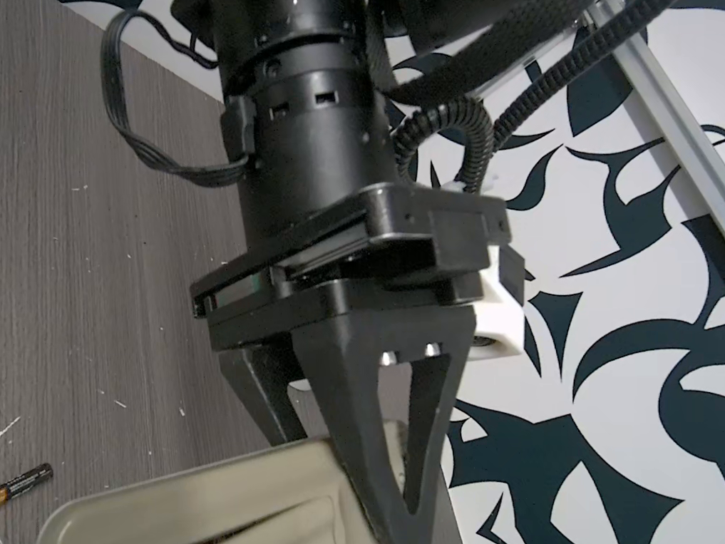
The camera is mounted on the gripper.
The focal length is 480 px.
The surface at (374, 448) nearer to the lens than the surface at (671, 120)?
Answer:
yes
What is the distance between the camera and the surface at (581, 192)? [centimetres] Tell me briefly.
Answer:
Somewhere near 74.2 cm.
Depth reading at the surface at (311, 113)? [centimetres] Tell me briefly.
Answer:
Approximately 15.7 cm.
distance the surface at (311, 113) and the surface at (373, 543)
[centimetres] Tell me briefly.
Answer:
Roughly 12.9 cm.
